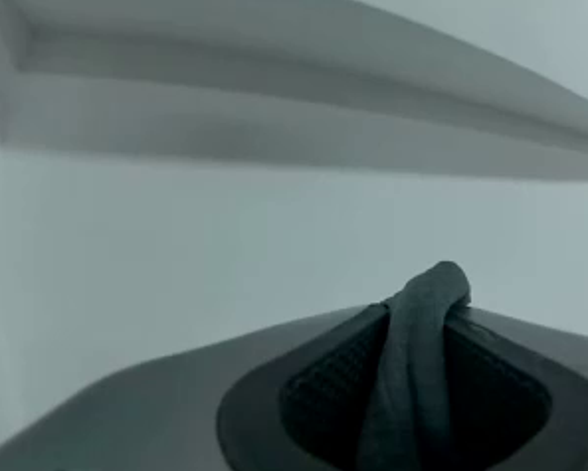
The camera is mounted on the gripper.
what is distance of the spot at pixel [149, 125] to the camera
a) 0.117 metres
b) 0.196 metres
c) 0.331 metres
c

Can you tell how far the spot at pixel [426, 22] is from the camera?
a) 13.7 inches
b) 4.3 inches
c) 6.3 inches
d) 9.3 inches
d

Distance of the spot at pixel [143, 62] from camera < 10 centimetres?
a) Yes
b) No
b

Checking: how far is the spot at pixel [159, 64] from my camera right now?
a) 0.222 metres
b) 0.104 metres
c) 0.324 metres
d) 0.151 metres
c

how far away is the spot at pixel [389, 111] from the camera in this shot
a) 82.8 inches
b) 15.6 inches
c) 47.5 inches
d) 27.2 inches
b

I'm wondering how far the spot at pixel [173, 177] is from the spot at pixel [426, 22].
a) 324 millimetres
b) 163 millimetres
a

